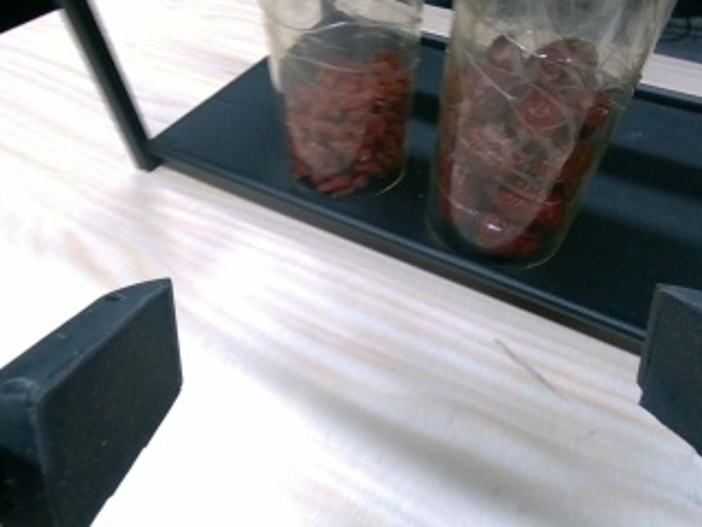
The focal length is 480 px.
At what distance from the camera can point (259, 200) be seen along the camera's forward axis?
0.248 meters

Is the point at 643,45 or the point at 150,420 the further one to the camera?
the point at 643,45

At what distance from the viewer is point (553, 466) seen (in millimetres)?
164

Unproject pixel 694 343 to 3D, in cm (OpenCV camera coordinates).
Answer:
(5.8, 1.4, 7.8)

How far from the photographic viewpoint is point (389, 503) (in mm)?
159

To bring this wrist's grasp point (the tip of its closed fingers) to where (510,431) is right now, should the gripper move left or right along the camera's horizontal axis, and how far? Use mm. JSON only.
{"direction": "right", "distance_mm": 47}

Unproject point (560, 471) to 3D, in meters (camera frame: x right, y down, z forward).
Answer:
(0.073, 0.072, 0.163)

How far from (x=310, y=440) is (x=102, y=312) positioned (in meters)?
0.115

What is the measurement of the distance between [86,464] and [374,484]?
118 mm

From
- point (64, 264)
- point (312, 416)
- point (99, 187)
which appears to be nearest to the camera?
point (312, 416)

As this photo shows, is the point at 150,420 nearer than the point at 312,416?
Yes

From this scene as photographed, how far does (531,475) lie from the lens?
0.534 feet

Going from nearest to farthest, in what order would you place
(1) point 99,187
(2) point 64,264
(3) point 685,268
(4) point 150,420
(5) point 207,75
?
1. (4) point 150,420
2. (3) point 685,268
3. (2) point 64,264
4. (1) point 99,187
5. (5) point 207,75

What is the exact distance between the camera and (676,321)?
0.082 metres

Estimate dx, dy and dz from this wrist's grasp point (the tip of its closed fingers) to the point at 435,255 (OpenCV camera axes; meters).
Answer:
(0.025, -0.012, 0.096)

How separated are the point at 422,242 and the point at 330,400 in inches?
3.16

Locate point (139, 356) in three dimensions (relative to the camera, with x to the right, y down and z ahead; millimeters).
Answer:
(-34, 15, 76)

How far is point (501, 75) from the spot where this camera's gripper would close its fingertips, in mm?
85

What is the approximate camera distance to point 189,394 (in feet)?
0.609

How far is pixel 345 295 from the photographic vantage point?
214 mm

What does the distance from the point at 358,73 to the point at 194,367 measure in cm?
13.5

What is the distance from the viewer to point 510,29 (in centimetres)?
13.8

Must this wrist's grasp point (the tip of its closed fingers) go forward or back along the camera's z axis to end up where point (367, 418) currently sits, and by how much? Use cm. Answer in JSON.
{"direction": "forward", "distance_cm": 6.6}

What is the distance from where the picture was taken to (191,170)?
261 millimetres

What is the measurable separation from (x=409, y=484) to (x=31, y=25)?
0.460m

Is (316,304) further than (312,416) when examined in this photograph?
Yes

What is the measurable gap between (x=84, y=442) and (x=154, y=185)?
0.732ft
